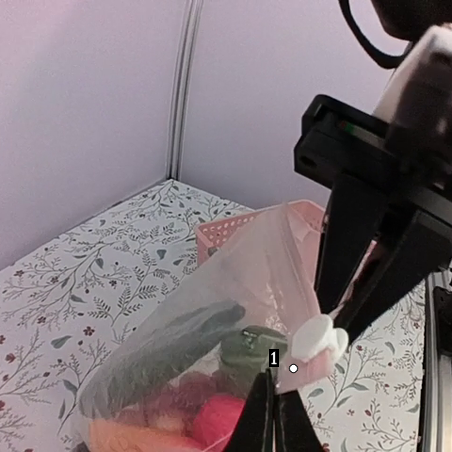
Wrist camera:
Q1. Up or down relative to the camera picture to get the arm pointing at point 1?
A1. up

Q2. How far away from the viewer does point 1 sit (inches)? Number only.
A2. 3.4

